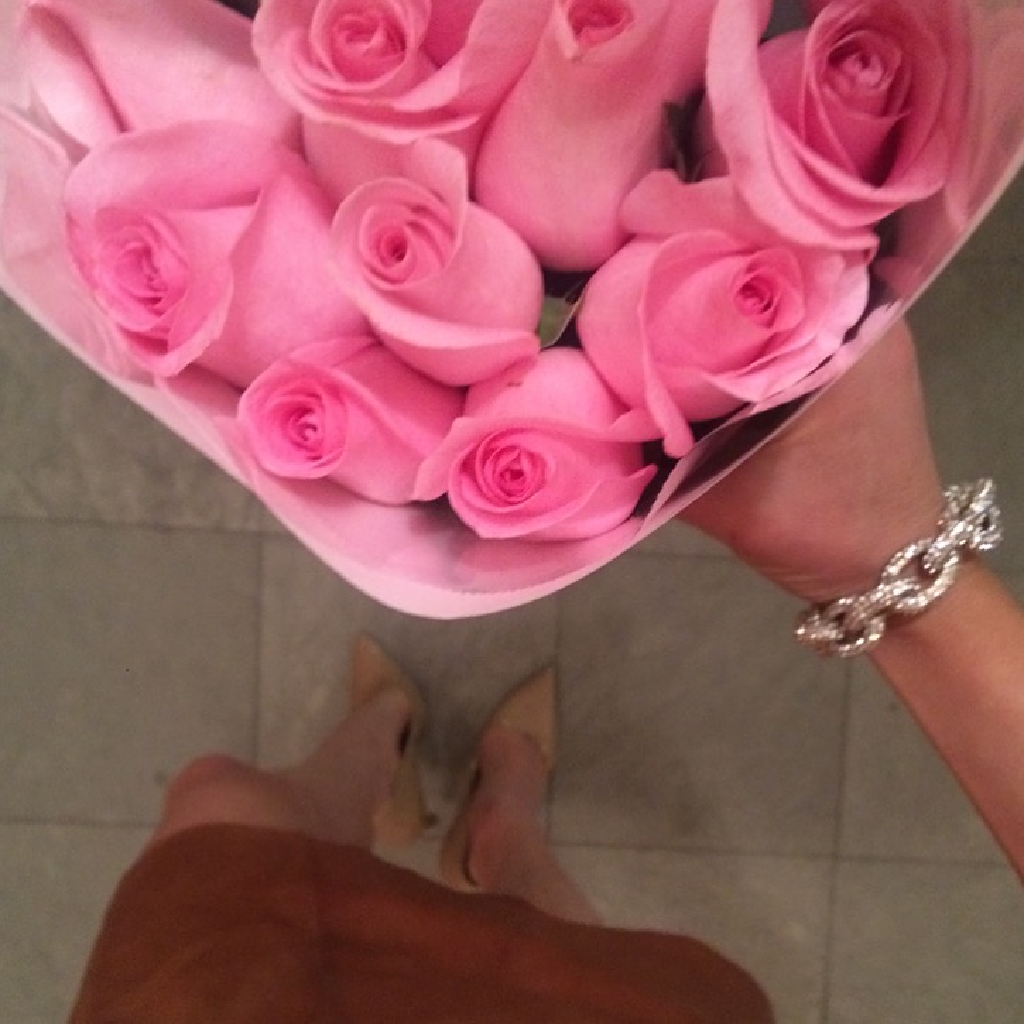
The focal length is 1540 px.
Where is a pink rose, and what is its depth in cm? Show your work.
Pixel: (205, 249)
Edges: (78, 167), (358, 331)
Size in pixels = √((358 - 78)² + (331 - 167)²) = 324 px
Actual size ≈ 7.3 cm
Depth = focal length × actual size / size in pixels = 1540 × 7.3 / 324 = 34.7 cm
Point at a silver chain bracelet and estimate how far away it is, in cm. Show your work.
Pixel: (907, 576)
Edges: (817, 651), (995, 504)
Size in pixels = √((995 - 817)² + (651 - 504)²) = 231 px
Actual size ≈ 6.3 cm
Depth = focal length × actual size / size in pixels = 1540 × 6.3 / 231 = 42.0 cm
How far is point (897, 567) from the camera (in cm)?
41.6
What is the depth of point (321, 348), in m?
0.348
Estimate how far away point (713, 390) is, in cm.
33.3
